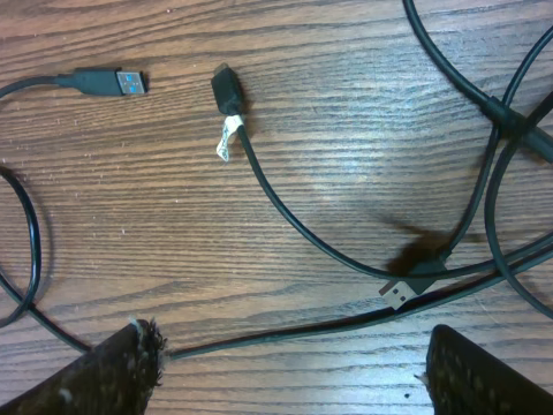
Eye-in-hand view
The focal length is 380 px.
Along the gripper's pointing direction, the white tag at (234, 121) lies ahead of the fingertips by 10.1 centimeters.
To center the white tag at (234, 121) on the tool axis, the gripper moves 3.0 centimeters to the left and 3.5 centimeters up.
